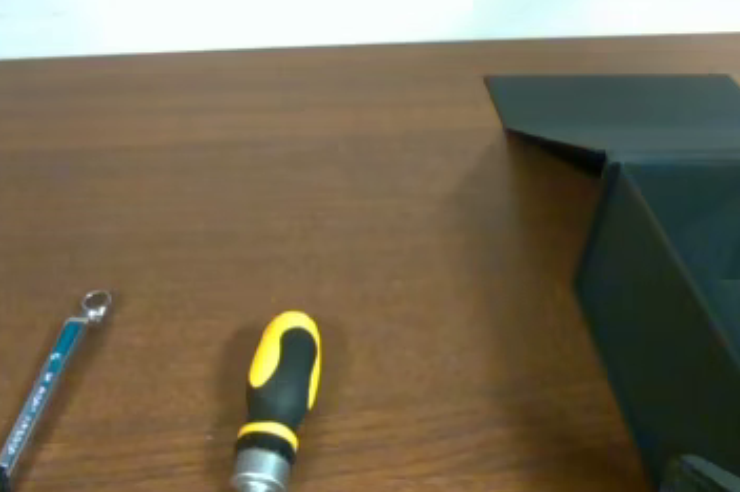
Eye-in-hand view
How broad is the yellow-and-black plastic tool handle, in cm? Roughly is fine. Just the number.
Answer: 3
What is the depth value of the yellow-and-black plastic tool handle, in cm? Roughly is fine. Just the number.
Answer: 29
